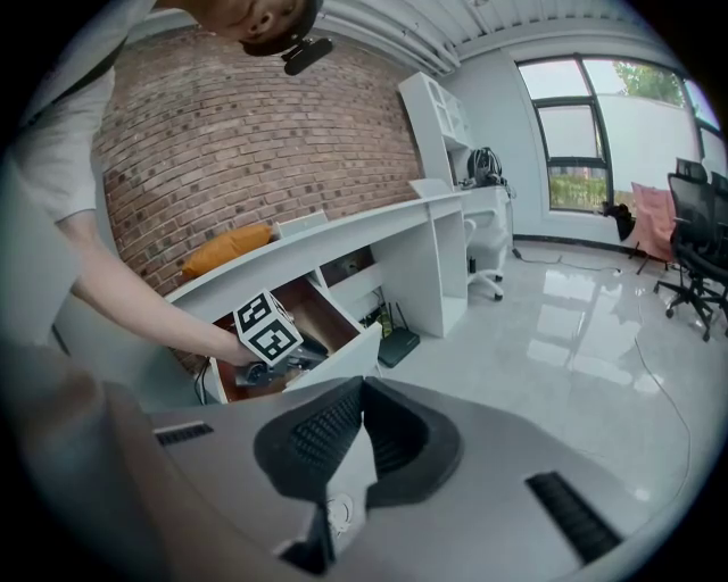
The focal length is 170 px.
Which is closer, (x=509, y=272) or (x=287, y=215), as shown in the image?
(x=287, y=215)

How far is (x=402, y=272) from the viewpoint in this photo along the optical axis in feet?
2.983

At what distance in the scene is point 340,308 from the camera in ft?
1.253

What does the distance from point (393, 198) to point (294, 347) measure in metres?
1.334

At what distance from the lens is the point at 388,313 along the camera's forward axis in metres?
1.136

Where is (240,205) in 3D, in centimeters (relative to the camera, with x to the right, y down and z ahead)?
(-59.5, -42.1, 65.4)

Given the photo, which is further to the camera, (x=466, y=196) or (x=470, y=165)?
(x=470, y=165)

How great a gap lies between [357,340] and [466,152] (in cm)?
233.0

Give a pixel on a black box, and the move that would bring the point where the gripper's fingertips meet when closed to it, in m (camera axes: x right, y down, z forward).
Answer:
(399, 346), offset (0.191, 0.233, 0.796)

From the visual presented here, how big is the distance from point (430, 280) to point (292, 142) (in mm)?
1046

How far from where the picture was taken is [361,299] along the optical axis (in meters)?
1.116

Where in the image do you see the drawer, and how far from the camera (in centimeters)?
[329, 323], 47.5 centimeters

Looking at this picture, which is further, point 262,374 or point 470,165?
point 470,165

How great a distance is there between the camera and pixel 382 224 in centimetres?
51.6

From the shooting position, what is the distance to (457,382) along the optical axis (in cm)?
67.4

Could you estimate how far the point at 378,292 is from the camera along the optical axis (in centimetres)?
117.5

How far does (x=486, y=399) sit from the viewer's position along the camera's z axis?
562 mm

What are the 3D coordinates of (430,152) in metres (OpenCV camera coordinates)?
(0.554, -1.211, 1.175)

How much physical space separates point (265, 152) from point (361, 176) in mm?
611
